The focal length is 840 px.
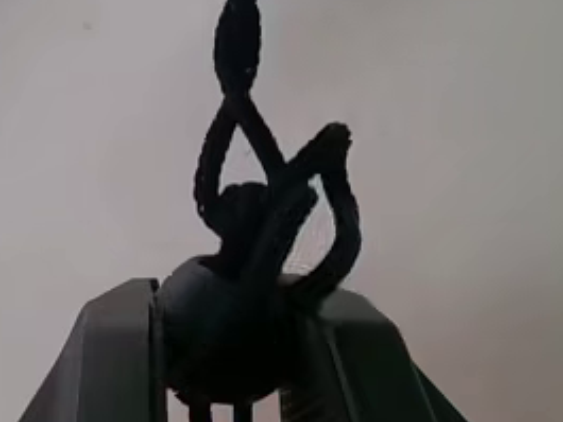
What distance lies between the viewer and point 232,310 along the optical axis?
0.087m

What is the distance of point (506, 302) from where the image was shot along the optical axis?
118 mm

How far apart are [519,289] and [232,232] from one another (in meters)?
0.047

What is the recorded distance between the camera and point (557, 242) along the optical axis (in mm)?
118

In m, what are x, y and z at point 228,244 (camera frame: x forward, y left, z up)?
(0.089, 0.006, -0.004)

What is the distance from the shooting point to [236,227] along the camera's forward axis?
0.089 meters

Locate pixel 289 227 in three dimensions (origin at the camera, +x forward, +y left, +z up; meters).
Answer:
(0.089, -0.001, -0.002)

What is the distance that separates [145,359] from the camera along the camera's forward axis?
3.02 inches

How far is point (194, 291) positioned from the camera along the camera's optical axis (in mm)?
89

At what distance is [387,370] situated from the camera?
77mm

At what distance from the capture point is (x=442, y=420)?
0.074 metres

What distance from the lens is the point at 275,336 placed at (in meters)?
0.090

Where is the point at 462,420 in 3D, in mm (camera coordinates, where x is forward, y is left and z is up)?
(75, -15, -18)

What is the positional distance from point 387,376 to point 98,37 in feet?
0.583
